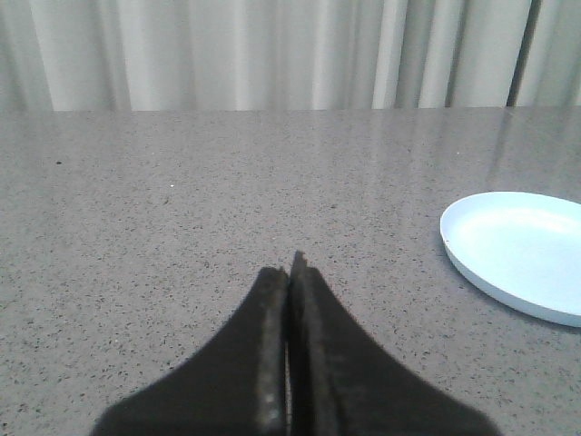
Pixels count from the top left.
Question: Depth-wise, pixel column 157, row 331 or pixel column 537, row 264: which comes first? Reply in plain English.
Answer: The closer one is pixel column 157, row 331.

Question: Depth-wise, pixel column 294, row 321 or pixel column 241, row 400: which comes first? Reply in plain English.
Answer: The closer one is pixel column 241, row 400.

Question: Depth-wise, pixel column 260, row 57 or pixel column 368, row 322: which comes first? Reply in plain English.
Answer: The closer one is pixel column 368, row 322.

